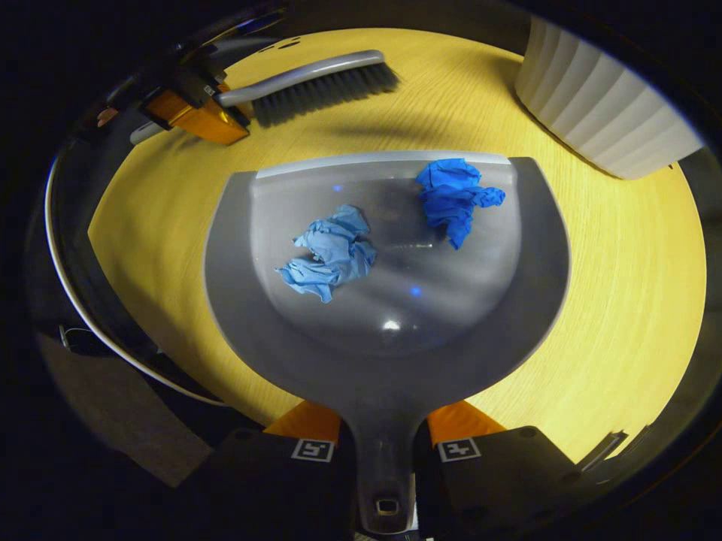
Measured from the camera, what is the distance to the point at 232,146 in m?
0.199

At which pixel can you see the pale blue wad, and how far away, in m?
(329, 252), 0.152 m

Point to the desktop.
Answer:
(620, 300)

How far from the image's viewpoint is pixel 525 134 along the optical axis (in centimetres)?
14.9

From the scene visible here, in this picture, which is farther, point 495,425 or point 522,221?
point 522,221

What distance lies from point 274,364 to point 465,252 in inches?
5.46

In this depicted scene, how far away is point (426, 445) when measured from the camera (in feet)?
0.219

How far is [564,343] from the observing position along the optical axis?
0.404 ft

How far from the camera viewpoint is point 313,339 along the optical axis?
153mm

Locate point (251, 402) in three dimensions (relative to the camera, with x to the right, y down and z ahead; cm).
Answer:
(-9.5, 12.4, 15.8)

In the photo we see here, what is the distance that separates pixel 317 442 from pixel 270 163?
225 millimetres

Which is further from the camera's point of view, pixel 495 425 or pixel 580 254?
pixel 580 254

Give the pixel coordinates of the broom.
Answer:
(319, 79)

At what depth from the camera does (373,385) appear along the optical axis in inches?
4.57

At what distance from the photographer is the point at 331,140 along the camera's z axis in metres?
0.179

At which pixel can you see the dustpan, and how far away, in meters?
[387,300], 0.149 meters

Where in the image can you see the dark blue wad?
(454, 194)

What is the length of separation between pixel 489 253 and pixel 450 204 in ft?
0.148

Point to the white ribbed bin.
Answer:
(605,113)

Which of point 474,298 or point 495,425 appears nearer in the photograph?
point 495,425

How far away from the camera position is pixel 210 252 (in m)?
0.129

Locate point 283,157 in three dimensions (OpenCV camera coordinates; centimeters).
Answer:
(-7.0, -11.3, 18.4)

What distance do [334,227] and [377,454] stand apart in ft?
0.474
